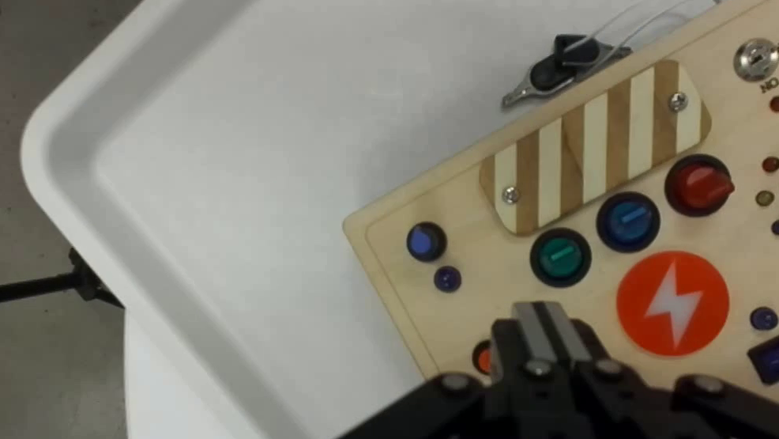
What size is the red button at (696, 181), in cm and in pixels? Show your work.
Real size ≈ 1.8 cm
Opposite edges: (683, 168), (720, 205)
Size in the image = sqrt((720 - 683)^2 + (205 - 168)^2) = 52 px
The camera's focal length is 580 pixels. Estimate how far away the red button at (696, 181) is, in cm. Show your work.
Distance from the camera = focal length * real size / size in the image = 580 * 1.8 / 52 = 20.1 cm
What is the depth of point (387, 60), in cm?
25.7
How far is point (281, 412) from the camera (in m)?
0.270
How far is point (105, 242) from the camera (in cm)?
25.8
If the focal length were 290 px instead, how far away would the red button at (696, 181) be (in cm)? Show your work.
Distance from the camera = focal length * real size / size in the image = 290 * 1.8 / 52 = 10.0 cm
